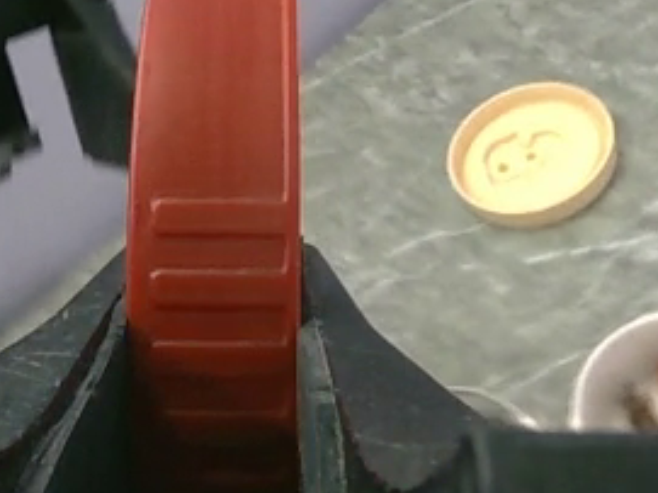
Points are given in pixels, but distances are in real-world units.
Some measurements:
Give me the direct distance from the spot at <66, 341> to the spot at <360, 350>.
About 3.1 centimetres.
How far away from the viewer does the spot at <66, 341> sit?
The depth is 10.2 centimetres.
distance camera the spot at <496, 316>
Its depth is about 63.9 centimetres.
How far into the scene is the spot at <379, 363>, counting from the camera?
9.9 centimetres from the camera.
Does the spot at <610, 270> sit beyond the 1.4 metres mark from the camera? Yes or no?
No.
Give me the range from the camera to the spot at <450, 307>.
Maybe 65.7 centimetres.
